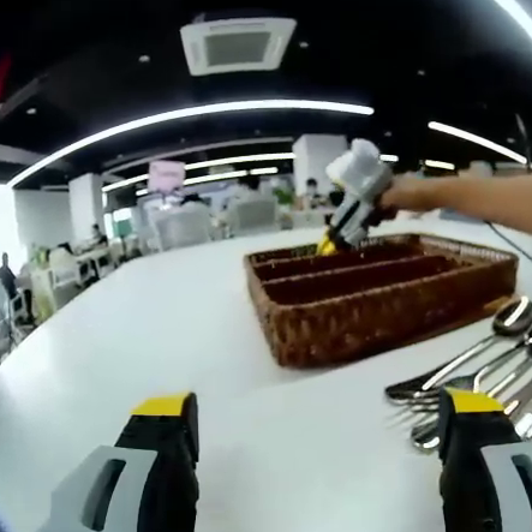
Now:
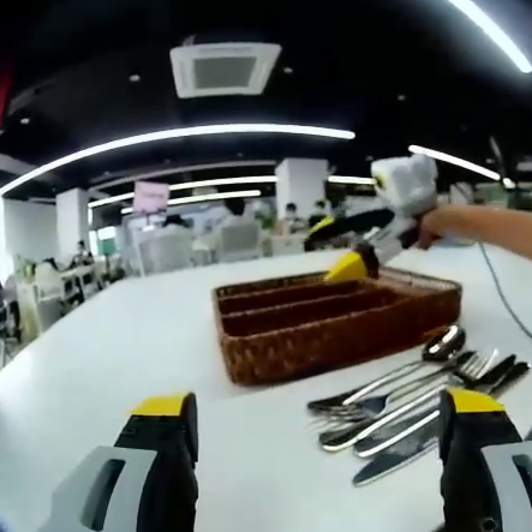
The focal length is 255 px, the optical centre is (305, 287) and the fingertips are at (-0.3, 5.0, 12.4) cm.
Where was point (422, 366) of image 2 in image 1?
[497, 342]
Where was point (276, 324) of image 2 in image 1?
[331, 292]
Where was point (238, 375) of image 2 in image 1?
[288, 355]
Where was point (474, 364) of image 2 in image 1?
out of view
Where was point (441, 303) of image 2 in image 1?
[501, 272]
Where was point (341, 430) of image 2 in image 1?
[430, 423]
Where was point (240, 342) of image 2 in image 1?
[295, 312]
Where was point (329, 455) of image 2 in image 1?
[421, 454]
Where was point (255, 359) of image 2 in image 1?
[312, 334]
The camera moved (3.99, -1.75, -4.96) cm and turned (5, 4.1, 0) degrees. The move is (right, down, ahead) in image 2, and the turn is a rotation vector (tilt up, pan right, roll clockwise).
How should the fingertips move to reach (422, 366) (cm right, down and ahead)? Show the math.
Match in image 1: (497, 342)
Lens distortion: too large to triangulate
Estimated depth ≈ 23.7 cm
Right of the camera ≈ 12.2 cm
Down from the camera ≈ 8.2 cm
From the fingertips = (right, down, depth) - fingertips = (12.2, 8.2, 23.7) - (-0.3, 5.0, 12.4) = (12.5, 3.2, 11.3) cm
Between the fingers? no
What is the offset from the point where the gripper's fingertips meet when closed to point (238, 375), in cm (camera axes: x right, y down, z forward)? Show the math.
Match in image 1: (288, 355)
Lens distortion: too large to triangulate
Estimated depth ≈ 23.2 cm
Right of the camera ≈ -6.6 cm
Down from the camera ≈ 8.5 cm
From the fingertips = (right, down, depth) - fingertips = (-6.6, 8.5, 23.2) - (-0.3, 5.0, 12.4) = (-6.3, 3.5, 10.8) cm
Between the fingers? no
